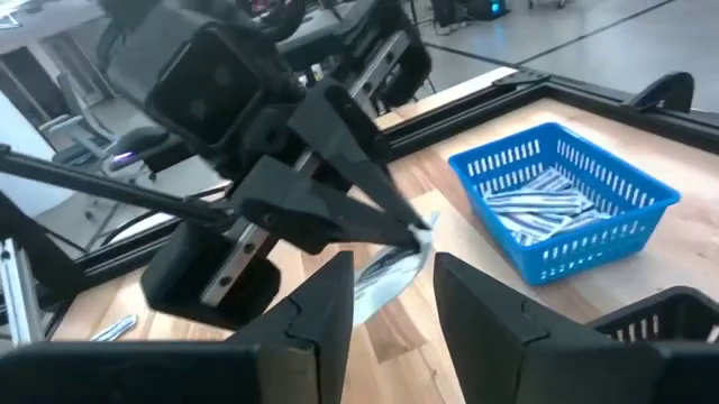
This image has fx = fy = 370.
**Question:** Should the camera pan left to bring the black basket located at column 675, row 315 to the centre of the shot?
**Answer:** No.

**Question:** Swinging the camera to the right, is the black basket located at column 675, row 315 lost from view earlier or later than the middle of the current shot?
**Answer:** Later.

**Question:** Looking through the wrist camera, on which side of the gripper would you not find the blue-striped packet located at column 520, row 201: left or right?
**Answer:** Left.

